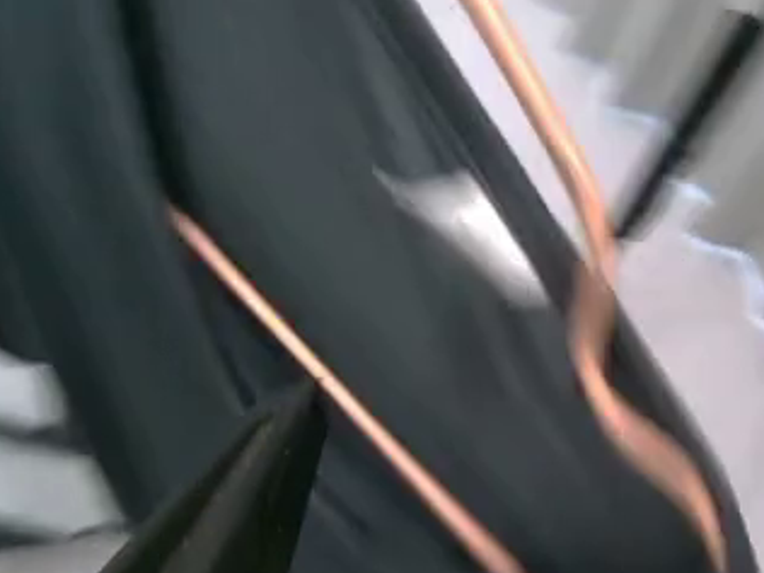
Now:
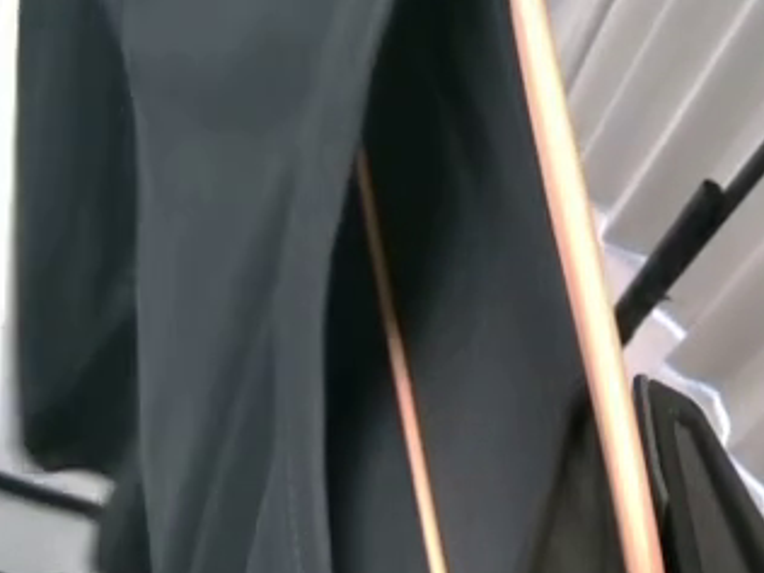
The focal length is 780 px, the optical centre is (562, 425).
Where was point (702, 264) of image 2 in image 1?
[721, 117]
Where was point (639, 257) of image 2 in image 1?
[647, 118]
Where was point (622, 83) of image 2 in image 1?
out of view
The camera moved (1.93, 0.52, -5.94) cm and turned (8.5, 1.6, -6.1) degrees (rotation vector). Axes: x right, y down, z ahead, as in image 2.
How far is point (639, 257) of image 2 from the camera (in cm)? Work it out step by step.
Same point in image 1: (647, 118)
Lens distortion: small
Without the rotation = (647, 118) rotated by (-8.5, -1.6, 6.1) degrees = (646, 255)
Parallax in x = 646 - 639 = 7 px, too small to triangulate
Estimated depth: about 182.8 cm
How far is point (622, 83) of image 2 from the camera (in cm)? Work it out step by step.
Same point in image 1: out of view, so can't triangulate
Estimated depth: about 172.2 cm
